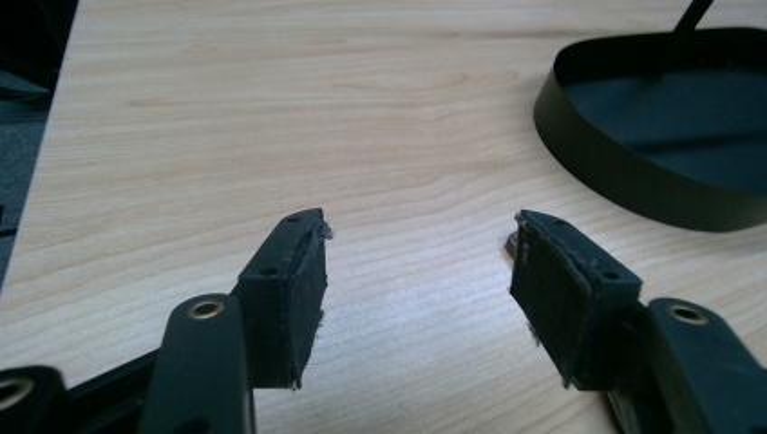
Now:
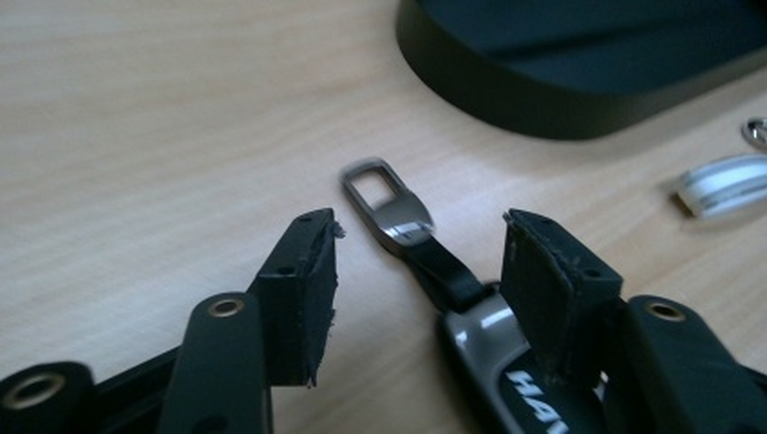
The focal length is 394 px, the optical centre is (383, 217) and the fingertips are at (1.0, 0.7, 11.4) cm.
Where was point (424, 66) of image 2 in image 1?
[563, 151]
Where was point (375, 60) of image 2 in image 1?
[521, 146]
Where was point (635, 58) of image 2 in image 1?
[756, 162]
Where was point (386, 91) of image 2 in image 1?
[533, 171]
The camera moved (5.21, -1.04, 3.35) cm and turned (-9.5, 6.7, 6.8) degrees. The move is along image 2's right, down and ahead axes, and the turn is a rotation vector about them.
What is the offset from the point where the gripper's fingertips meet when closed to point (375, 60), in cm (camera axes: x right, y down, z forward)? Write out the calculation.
Match in image 1: (521, 146)
Lens distortion: small
Without the rotation = (521, 146) rotated by (9.5, -6.7, -6.8) degrees = (463, 66)
Shift in x = 463 - 375 = 88 px
Pixels from centre = 463 - 383 = 80 px
Depth = (focal length × move right - pixels from centre × move ahead) / shift = (394 × 5.21 - 80 × 3.35) / 88 = (2052.74 - 268) / 88 = 1784.74 / 88 = 20.3 cm
Right of the camera = (x - centre x) × depth / focal length = (375 - 383) × 20.3 / 394 = -0.4 cm
Down from the camera = (y - centre y) × depth / focal length = (60 - 217) × 20.3 / 394 = -8.1 cm
From the fingertips = (right, down, depth) - fingertips = (-0.4, -8.1, 20.3) - (1.0, 0.7, 11.4) = (-1.4, -8.8, 8.9) cm
Would the fingertips close on that exact spot? no
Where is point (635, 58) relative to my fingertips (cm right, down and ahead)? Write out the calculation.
Match in image 1: (756, 162)
Lens distortion: small
Without the rotation = (756, 162) rotated by (9.5, -6.7, -6.8) degrees = (679, 62)
Shift in x = 679 - 635 = 44 px
Pixels from centre = 679 - 383 = 296 px
Depth = (focal length × move right - pixels from centre × move ahead) / shift = (394 × 5.21 - 296 × 3.35) / 44 = (2052.74 - 991.6) / 44 = 1061.14 / 44 = 24.1 cm
Right of the camera ≈ 15.6 cm
Down from the camera ≈ -9.8 cm
From the fingertips = (right, down, depth) - fingertips = (15.6, -9.8, 24.1) - (1.0, 0.7, 11.4) = (14.6, -10.5, 12.7) cm
Would the fingertips close on that exact spot? no
